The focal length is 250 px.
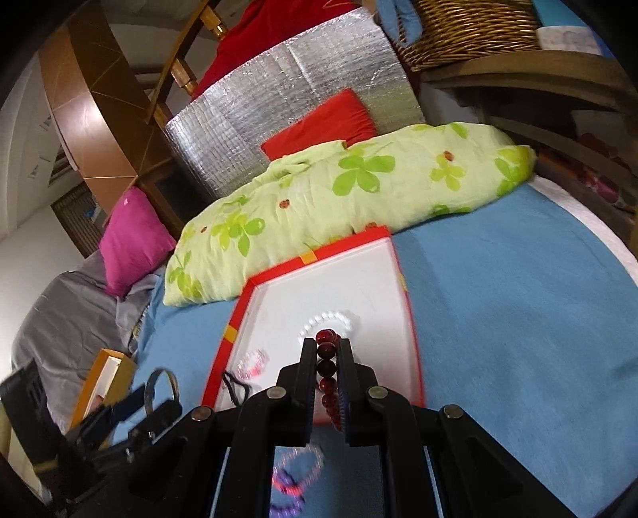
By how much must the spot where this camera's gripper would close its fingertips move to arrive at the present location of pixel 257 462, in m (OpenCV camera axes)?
(-0.017, 0.007, -0.083)

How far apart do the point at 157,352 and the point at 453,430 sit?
653 millimetres

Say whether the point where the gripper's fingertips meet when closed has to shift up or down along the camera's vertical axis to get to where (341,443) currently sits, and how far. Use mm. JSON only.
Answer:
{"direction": "down", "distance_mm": 112}

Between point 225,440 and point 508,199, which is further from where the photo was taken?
point 508,199

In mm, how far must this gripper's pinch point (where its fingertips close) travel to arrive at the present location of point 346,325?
155

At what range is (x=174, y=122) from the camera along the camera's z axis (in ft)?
2.46

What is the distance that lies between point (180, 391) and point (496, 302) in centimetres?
48.8

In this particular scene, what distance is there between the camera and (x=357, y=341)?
0.26 meters

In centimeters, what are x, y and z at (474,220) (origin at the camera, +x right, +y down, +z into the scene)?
(22.7, -9.0, 31.0)

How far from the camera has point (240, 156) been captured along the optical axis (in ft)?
2.92

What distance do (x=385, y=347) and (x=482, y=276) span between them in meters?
0.14

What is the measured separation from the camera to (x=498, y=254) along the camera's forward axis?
0.816ft

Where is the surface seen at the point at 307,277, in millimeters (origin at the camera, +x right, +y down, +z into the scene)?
(-26, -6, 395)

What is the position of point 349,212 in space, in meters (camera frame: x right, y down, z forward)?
(0.039, -0.100, 0.348)

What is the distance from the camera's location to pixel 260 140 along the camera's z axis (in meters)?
0.84

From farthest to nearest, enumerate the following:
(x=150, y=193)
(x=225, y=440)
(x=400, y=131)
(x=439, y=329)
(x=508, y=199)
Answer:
(x=150, y=193)
(x=400, y=131)
(x=508, y=199)
(x=439, y=329)
(x=225, y=440)

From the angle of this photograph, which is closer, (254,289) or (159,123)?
(254,289)

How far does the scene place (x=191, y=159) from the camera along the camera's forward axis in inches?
34.62

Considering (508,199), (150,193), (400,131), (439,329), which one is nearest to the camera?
(439,329)

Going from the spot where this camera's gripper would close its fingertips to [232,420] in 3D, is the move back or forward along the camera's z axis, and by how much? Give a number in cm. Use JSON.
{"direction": "back", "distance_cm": 6.2}

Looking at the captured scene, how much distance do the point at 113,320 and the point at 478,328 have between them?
101.6 centimetres

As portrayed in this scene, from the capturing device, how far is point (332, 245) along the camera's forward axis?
1.258 feet

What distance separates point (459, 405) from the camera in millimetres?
165

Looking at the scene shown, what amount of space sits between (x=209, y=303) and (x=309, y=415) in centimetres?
51.9

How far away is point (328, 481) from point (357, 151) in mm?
448

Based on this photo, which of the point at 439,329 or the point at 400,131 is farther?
the point at 400,131

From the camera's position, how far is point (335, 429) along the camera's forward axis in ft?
0.66
